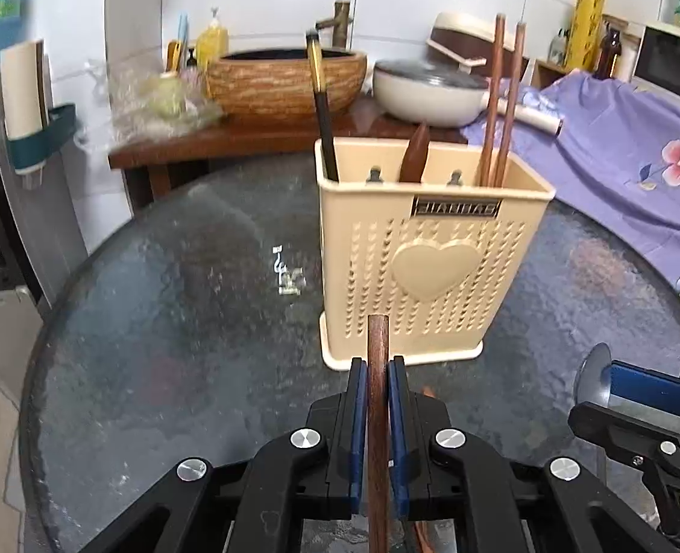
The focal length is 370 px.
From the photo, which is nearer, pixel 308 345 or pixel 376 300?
pixel 376 300

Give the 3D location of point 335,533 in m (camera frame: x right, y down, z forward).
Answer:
(-0.007, 0.155, 0.185)

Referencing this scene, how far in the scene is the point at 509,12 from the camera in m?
0.937

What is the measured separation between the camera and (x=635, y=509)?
16.7 cm

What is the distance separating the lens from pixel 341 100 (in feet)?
2.488

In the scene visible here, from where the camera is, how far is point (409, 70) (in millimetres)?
725

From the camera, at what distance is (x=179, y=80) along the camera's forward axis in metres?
0.742

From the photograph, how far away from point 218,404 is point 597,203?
831 mm

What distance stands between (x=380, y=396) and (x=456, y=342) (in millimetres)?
186

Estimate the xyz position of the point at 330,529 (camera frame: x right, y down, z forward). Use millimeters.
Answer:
(-10, 153, 187)

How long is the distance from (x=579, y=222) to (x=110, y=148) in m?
0.909

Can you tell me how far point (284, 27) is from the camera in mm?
922

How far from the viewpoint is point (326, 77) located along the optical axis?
67.9 cm

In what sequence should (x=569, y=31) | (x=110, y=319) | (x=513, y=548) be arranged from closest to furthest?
(x=513, y=548) → (x=110, y=319) → (x=569, y=31)

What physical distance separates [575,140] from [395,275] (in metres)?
0.769

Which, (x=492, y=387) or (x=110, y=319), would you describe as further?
(x=110, y=319)

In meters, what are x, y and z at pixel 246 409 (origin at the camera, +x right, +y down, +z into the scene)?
(-0.070, 0.096, 0.253)

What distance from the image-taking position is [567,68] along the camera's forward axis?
938 millimetres

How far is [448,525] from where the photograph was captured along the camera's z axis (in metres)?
0.186

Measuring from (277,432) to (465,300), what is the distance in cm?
16.1

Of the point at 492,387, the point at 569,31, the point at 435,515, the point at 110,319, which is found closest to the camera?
the point at 435,515

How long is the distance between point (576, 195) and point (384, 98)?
0.492 m

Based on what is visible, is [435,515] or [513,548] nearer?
[513,548]
